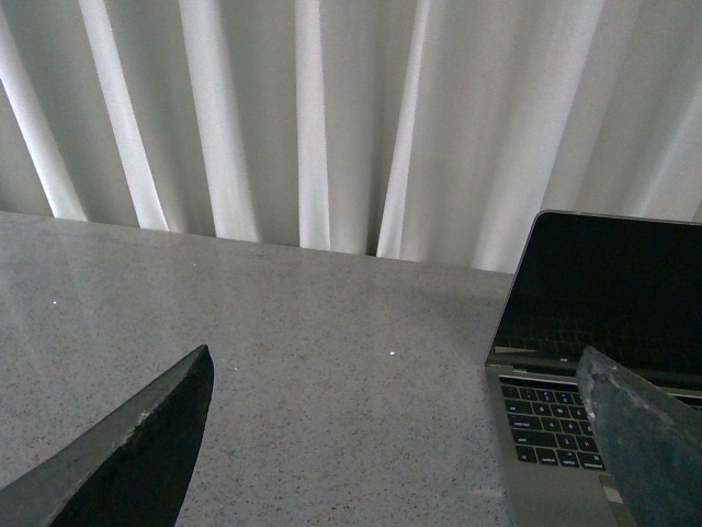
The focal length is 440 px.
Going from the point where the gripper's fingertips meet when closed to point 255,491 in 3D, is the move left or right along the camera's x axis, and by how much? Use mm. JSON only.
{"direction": "left", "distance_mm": 88}

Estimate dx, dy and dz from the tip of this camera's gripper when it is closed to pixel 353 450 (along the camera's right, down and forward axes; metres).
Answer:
(-0.006, 0.144, 0.299)

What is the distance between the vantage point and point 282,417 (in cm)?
42.8

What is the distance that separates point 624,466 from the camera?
8.5 cm

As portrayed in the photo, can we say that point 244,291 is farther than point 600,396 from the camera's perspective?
Yes

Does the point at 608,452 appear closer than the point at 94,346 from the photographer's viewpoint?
Yes

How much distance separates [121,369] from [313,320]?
0.738 feet

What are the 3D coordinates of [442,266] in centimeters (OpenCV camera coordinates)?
(14.7, -0.6, 70.2)

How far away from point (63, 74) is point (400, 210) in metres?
0.54

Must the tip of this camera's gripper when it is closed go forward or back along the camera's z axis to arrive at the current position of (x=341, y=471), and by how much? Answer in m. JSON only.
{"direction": "forward", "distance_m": 0.280}

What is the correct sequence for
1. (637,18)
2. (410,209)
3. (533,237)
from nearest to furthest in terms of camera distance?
(533,237) < (637,18) < (410,209)

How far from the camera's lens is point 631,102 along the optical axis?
552 millimetres

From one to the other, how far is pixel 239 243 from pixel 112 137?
0.847ft

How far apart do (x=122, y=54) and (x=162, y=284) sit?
0.31 meters

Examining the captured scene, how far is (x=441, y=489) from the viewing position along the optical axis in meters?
0.37

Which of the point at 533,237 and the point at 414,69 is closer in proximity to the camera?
the point at 533,237

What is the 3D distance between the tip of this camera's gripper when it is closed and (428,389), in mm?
392

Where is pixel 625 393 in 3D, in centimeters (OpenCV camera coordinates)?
(5.3, 2.4, 8.4)

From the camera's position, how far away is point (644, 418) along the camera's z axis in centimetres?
8.0

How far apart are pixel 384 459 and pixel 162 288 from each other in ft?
1.27

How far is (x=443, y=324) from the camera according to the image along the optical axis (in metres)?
0.57

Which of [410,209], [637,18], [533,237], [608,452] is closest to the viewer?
[608,452]

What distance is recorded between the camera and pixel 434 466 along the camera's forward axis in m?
0.39

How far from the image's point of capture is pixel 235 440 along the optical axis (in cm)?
40.1

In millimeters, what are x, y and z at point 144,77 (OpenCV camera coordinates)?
(-289, -270, 608)

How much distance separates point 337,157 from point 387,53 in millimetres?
148

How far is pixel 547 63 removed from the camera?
1.703 feet
